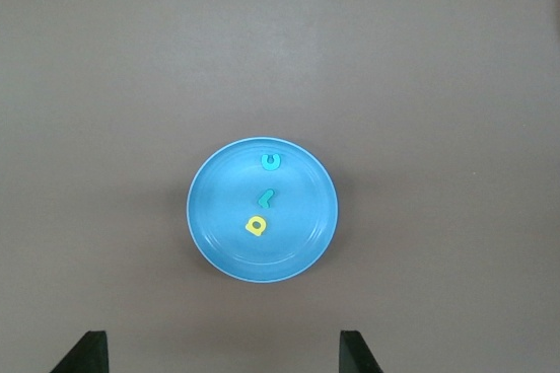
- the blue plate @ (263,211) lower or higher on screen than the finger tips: higher
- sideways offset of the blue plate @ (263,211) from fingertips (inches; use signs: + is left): -1.1
